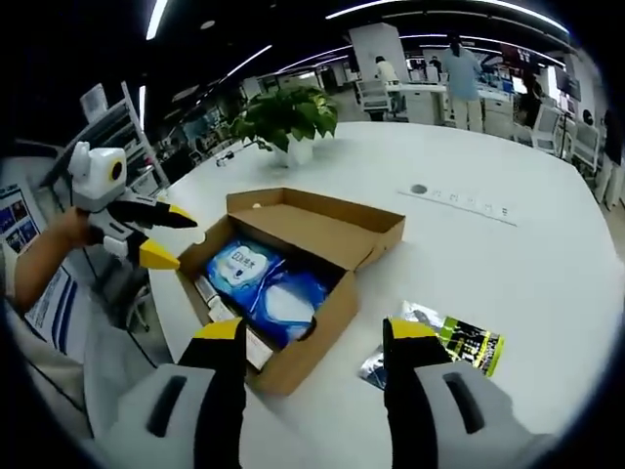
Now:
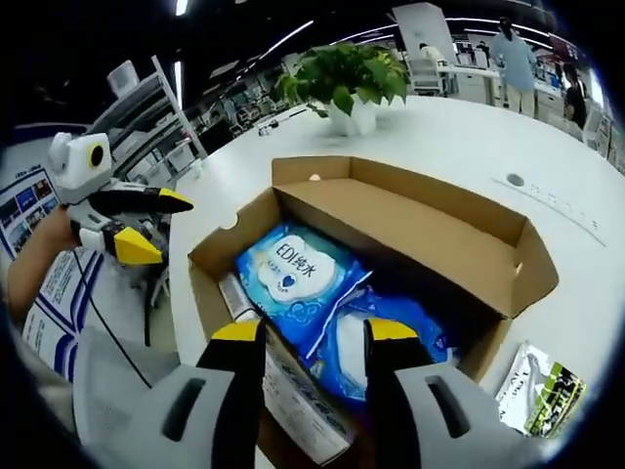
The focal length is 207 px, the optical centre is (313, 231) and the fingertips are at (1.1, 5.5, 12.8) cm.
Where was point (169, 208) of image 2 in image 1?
[173, 223]
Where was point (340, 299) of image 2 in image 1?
[266, 276]
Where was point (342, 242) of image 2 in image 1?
[270, 246]
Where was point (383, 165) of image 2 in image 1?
[304, 193]
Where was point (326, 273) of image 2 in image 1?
[261, 265]
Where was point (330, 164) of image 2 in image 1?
[268, 195]
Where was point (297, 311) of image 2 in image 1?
[245, 289]
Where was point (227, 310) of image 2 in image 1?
[201, 297]
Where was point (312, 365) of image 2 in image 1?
[252, 315]
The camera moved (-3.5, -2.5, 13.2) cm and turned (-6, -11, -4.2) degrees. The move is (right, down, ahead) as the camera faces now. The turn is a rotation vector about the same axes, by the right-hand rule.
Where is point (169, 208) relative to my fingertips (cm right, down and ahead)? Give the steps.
Same point in image 1: (173, 223)
Lens distortion: too large to triangulate
Estimated depth ≈ 20.2 cm
Right of the camera ≈ -17.2 cm
Down from the camera ≈ -2.7 cm
From the fingertips = (right, down, depth) − fingertips = (-17.2, -2.7, 20.2) − (1.1, 5.5, 12.8) = (-18.3, -8.2, 7.4) cm
Would the fingertips close on that exact spot? no
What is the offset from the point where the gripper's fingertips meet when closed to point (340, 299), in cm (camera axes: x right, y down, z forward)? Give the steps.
Same point in image 1: (266, 276)
Lens distortion: small
Corrected for the turn = (266, 276) rotated by (6, 11, 4.2) degrees = (305, 251)
Shift in y = 251 − 299 = -48 px
Pixels from centre = 251 − 231 = 20 px
Depth = (focal length × move down − pixels from centre × move ahead) / shift = (207 × (-2.5) − 20 × 13.2) / (-48) = (-517.5 − 264) / (-48) = -781.5 / (-48) = 16.3 cm
Right of the camera ≈ 2.2 cm
Down from the camera ≈ 5.6 cm
From the fingertips = (right, down, depth) − fingertips = (2.2, 5.6, 16.3) − (1.1, 5.5, 12.8) = (1.1, 0.1, 3.5) cm
Would the fingertips close on that exact spot? no
